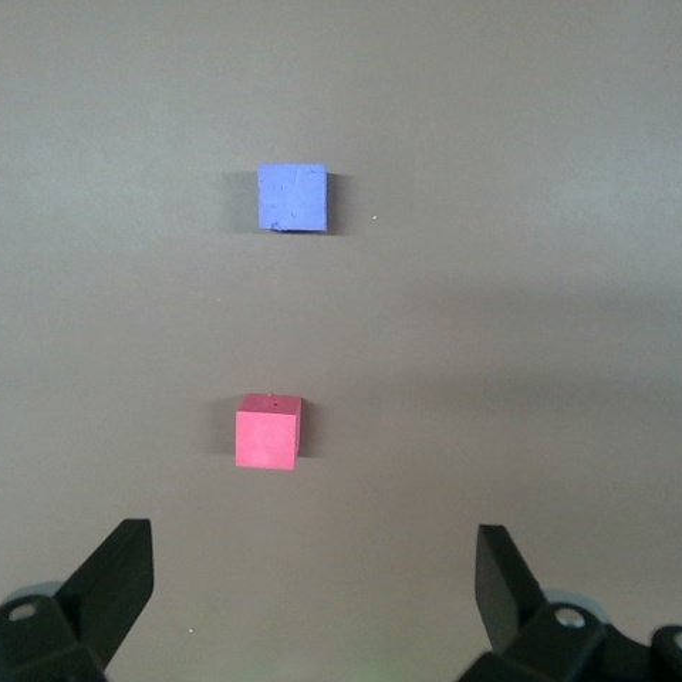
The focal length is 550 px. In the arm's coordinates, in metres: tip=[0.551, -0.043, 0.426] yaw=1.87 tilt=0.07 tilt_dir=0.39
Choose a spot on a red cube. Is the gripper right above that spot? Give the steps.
Red cube: pixel (270, 431)
Where the gripper would land: (337, 340)
Error right in the picture ≈ -0.067 m
Error up in the picture ≈ -0.083 m
Picture right, in the arm's axes = (cos(yaw), sin(yaw)) = (cos(1.87), sin(1.87)) = (-0.295, 0.956)
Picture up, in the arm's axes = (-sin(yaw), cos(yaw)) = (-0.956, -0.295)
Move = error right × picture right + error up × picture up = -0.067 × (-0.295, 0.956) + (-0.083) × (-0.956, -0.295) = (0.099, -0.040) m
Target = tip + move = (0.551, -0.043) + (0.099, -0.040) = (0.650, -0.083) m
Distance to move = √(0.099² + (-0.040)²) = 0.107 m
Lined up (within 0.02 m)? 0.107 ≥ 0.02, so no
